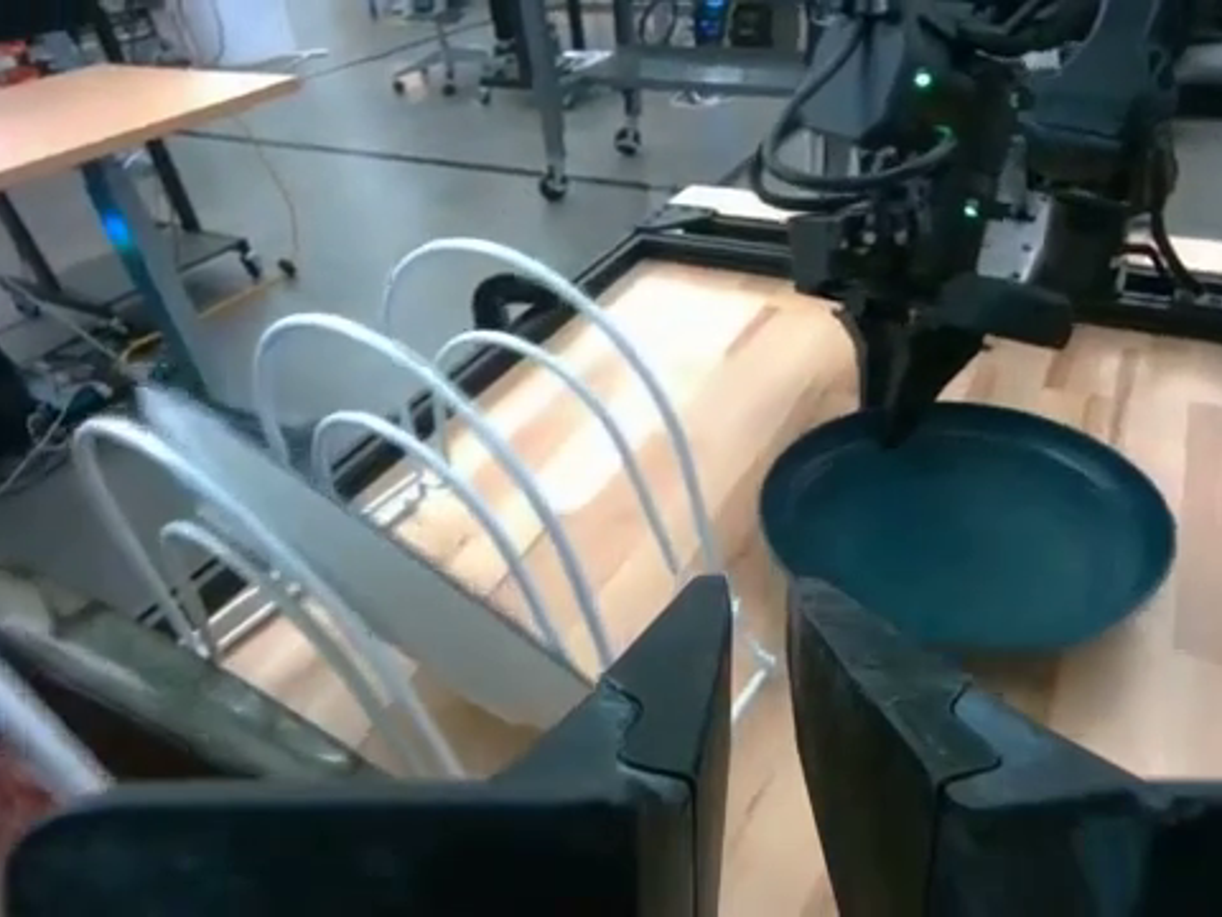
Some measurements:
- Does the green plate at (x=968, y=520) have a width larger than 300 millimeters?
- Nope.
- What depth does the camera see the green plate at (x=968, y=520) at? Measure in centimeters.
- It's about 44.0 centimeters away.
